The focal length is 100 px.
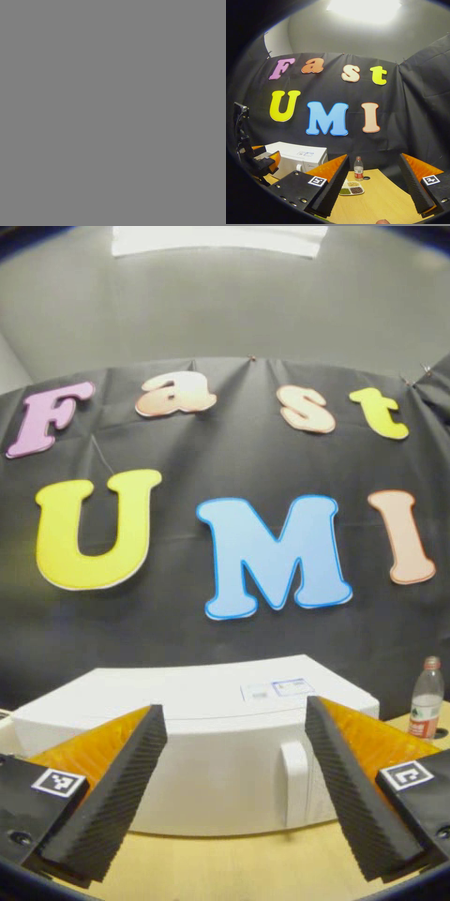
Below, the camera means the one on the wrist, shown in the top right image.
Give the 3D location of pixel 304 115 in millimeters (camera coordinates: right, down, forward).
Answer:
(-288, 29, 816)

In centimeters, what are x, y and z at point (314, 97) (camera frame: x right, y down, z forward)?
(-21.5, -13.9, 85.4)

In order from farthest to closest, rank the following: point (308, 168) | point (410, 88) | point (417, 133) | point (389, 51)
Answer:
point (389, 51), point (410, 88), point (417, 133), point (308, 168)

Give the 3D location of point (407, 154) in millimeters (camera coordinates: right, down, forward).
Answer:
(593, 447, 657)

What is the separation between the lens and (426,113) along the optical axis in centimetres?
55.5

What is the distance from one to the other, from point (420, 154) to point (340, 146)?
67.7cm

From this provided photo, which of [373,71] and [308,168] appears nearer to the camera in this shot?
[308,168]

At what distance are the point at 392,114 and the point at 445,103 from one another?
497 millimetres

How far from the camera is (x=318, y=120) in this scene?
815 mm

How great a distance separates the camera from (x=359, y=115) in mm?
836

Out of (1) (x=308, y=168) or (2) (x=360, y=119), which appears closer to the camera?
(1) (x=308, y=168)

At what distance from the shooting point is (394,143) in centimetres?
73.2

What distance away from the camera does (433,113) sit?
471 millimetres

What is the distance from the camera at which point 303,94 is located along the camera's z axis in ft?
2.804

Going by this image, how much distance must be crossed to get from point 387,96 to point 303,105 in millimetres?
786

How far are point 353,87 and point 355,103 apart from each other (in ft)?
0.554

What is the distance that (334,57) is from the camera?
0.966 meters

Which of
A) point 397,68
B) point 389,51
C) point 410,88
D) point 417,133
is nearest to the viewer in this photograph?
point 417,133

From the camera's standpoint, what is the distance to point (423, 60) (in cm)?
53.3

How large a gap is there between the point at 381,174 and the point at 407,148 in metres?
0.372

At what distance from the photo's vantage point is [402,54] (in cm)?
116.5

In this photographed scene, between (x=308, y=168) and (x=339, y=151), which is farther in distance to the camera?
(x=339, y=151)

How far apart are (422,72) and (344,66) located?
76.9 centimetres
